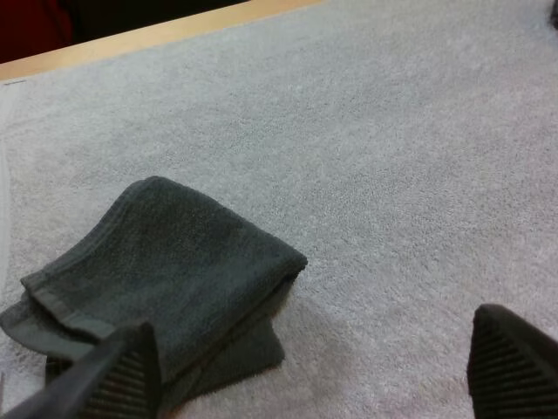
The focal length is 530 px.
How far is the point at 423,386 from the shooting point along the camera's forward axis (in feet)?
1.041

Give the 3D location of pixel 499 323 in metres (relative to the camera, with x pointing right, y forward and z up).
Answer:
(0.035, 0.090, -0.017)

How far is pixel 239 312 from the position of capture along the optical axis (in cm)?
31.4

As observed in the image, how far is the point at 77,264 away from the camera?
362 mm

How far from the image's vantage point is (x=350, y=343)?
0.342 m

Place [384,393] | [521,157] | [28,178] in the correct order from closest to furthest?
1. [384,393]
2. [521,157]
3. [28,178]

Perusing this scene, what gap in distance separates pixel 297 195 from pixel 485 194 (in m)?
0.146

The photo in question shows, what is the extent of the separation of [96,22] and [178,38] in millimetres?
694

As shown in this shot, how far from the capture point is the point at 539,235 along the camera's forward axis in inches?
14.84

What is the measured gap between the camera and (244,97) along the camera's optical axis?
0.537 meters

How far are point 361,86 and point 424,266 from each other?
8.73 inches

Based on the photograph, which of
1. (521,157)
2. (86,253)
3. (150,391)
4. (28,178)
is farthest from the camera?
(28,178)

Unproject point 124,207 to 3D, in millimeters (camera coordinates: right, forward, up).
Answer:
(-119, 383, 8)

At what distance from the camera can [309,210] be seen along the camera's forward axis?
424 millimetres

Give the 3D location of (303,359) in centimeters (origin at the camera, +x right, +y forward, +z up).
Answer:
(0.8, 33.9, -8.9)

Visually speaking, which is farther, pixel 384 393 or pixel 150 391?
pixel 384 393

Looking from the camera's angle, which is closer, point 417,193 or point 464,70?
point 417,193

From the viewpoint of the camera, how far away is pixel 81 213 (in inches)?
18.01

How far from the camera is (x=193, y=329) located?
0.984ft

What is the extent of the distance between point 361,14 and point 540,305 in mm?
401

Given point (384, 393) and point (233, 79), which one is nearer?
point (384, 393)

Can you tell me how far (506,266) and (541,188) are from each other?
8.1cm

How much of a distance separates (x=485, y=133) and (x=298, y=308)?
227mm
